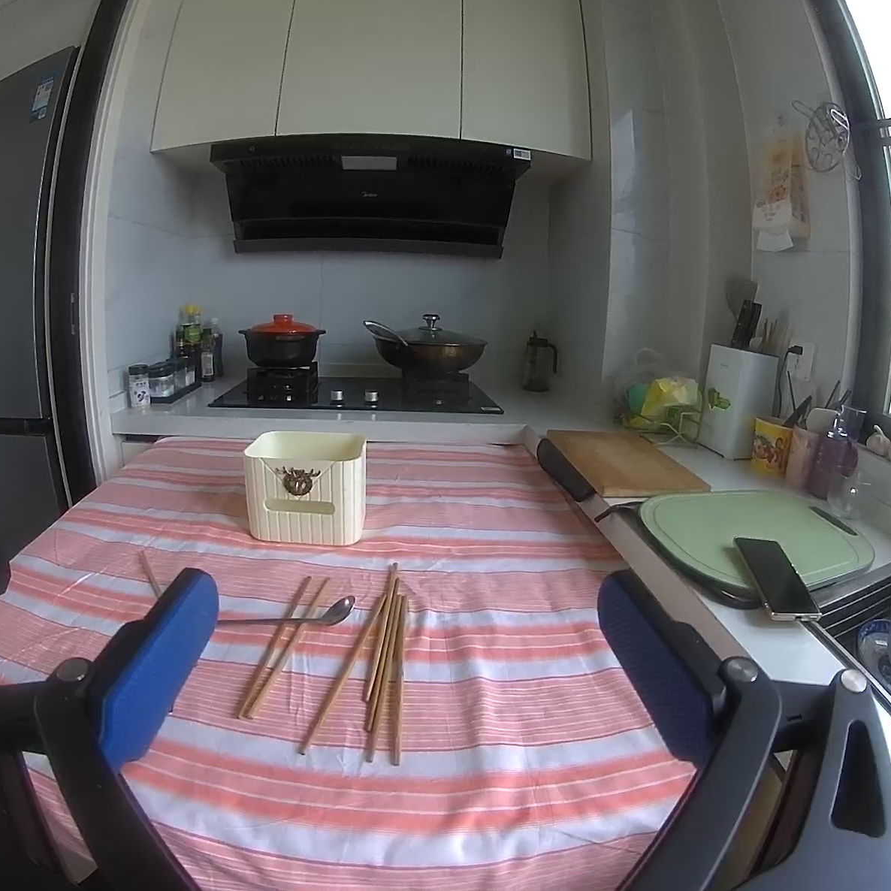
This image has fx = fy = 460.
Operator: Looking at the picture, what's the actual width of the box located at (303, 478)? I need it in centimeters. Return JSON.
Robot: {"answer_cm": 16.1}
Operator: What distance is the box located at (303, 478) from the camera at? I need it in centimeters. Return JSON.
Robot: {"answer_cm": 59.0}
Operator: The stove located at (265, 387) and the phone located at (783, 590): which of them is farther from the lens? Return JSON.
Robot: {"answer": "stove"}
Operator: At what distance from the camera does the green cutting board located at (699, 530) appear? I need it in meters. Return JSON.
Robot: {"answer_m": 0.519}
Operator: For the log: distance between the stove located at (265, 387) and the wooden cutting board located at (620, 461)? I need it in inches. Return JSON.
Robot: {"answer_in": 36.8}
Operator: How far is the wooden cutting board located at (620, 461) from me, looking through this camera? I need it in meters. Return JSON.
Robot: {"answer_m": 0.766}
